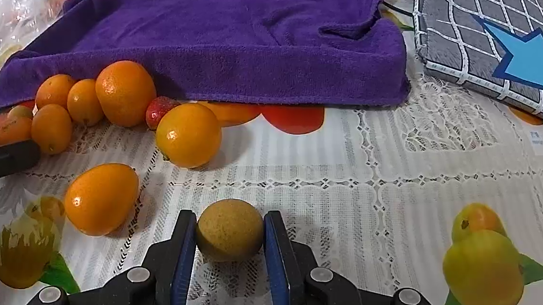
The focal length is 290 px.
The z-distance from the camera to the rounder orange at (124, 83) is 16.6cm.
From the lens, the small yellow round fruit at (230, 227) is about 10.5cm away.
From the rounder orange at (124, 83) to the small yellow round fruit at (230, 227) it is 11.1cm.
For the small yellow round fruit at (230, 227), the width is 2.5cm.
